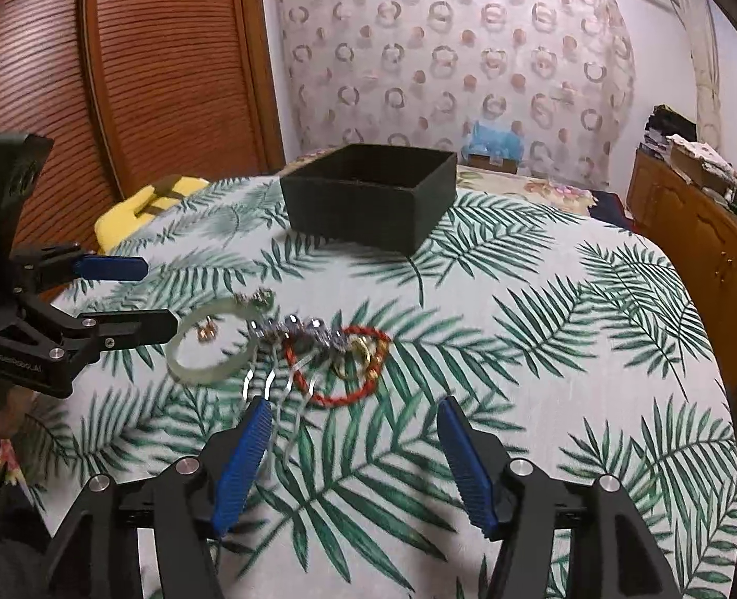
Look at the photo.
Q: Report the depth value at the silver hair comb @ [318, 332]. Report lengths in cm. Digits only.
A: 17.8
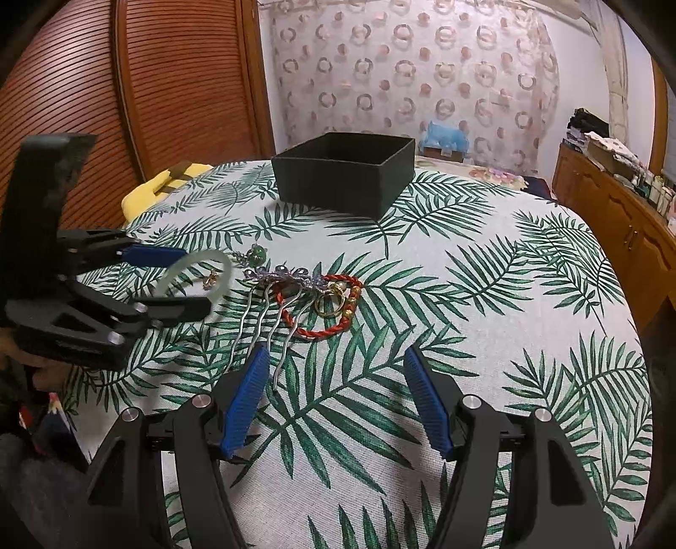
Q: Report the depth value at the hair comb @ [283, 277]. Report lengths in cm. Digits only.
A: 17.7
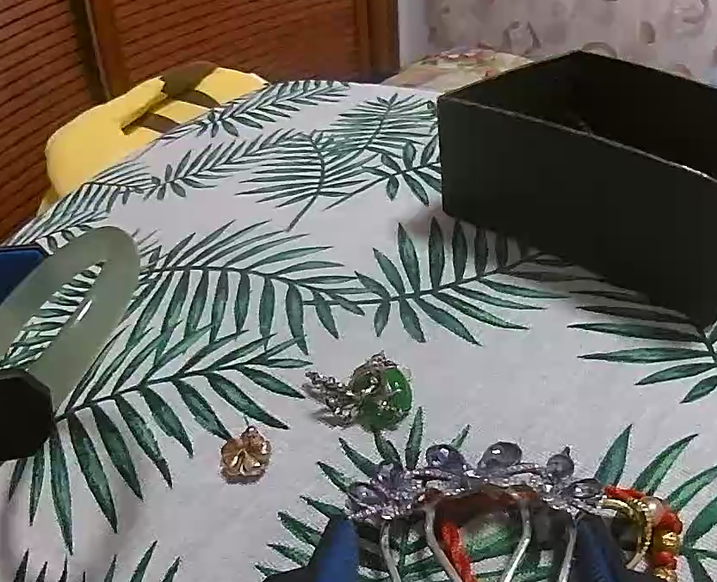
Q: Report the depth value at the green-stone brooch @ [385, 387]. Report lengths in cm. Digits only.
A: 15.2
